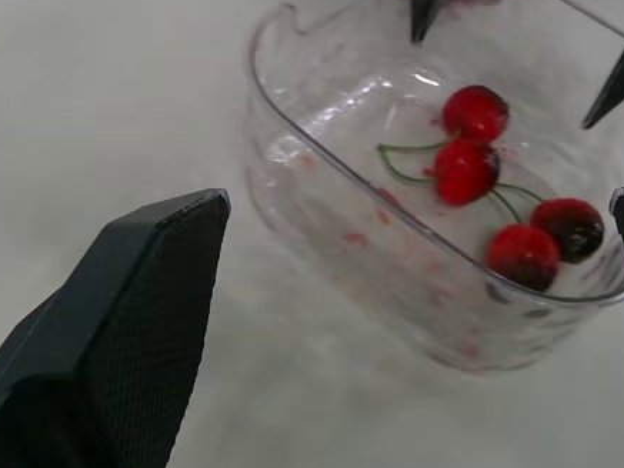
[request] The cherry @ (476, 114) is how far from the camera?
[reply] about 10.2in
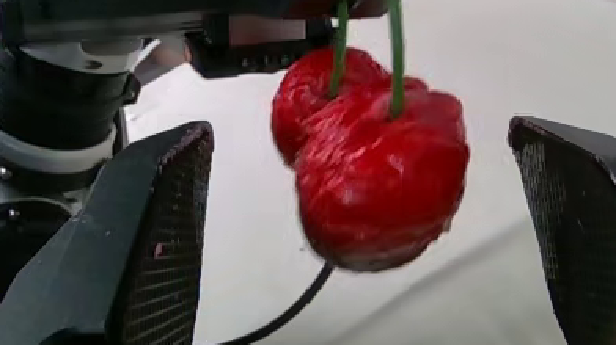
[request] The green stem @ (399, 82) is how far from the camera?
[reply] about 3.6in
